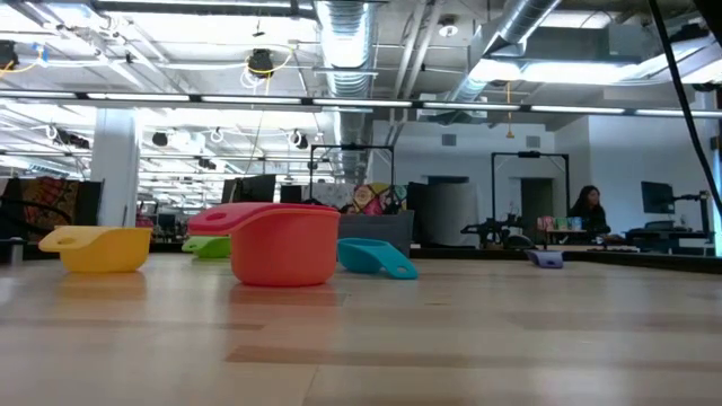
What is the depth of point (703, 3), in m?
0.33
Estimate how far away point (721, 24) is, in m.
0.33
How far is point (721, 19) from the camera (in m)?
0.33
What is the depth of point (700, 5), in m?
0.33
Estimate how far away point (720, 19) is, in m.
0.33
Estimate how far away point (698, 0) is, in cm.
32.6
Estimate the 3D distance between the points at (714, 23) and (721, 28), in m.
0.008
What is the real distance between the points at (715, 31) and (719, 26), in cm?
0.4
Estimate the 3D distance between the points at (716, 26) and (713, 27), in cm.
0.2
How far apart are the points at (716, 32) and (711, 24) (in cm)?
0.9
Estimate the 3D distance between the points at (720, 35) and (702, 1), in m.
0.04
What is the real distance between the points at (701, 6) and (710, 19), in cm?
1.5
